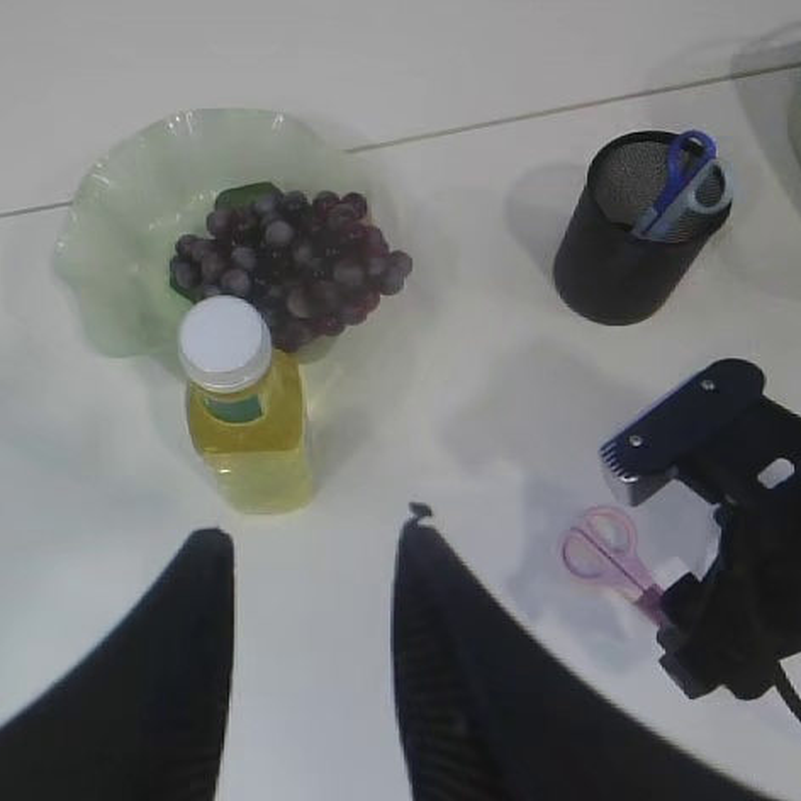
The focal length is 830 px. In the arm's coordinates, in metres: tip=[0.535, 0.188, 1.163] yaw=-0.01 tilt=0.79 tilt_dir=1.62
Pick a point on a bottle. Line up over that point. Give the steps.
Bottle: pixel (240, 413)
Spot straight below the gripper: (344, 710)
Gap right in the image ~ -0.047 m
Gap up in the image ~ 0.127 m
Image right, in the arm's axes = (cos(yaw), sin(yaw)) = (cos(-0.01), sin(-0.01)) = (1.000, -0.010)
Image up, in the arm's axes = (-sin(yaw), cos(yaw)) = (0.010, 1.000)
Move = gap right * image right + gap up * image up = -0.047 * (1.000, -0.010) + 0.127 * (0.010, 1.000) = (-0.046, 0.127) m
Target = tip + move = (0.535, 0.188) + (-0.046, 0.127) = (0.489, 0.315) m
Length of the move = sqrt((-0.046)**2 + 0.127**2) = 0.135 m
Lined up to begin with (within 0.02 m)? 0.135 >= 0.02, so no
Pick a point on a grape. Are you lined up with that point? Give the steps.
Grape: pixel (291, 267)
Spot straight below the gripper: (344, 710)
Gap right in the image ~ -0.032 m
Gap up in the image ~ 0.264 m
Image right, in the arm's axes = (cos(yaw), sin(yaw)) = (cos(-0.01), sin(-0.01)) = (1.000, -0.010)
Image up, in the arm's axes = (-sin(yaw), cos(yaw)) = (0.010, 1.000)
Move = gap right * image right + gap up * image up = -0.032 * (1.000, -0.010) + 0.264 * (0.010, 1.000) = (-0.029, 0.264) m
Target = tip + move = (0.535, 0.188) + (-0.029, 0.264) = (0.506, 0.452) m
Length of the move = sqrt((-0.029)**2 + 0.264**2) = 0.266 m
Lined up (within 0.02 m)? 0.266 >= 0.02, so no
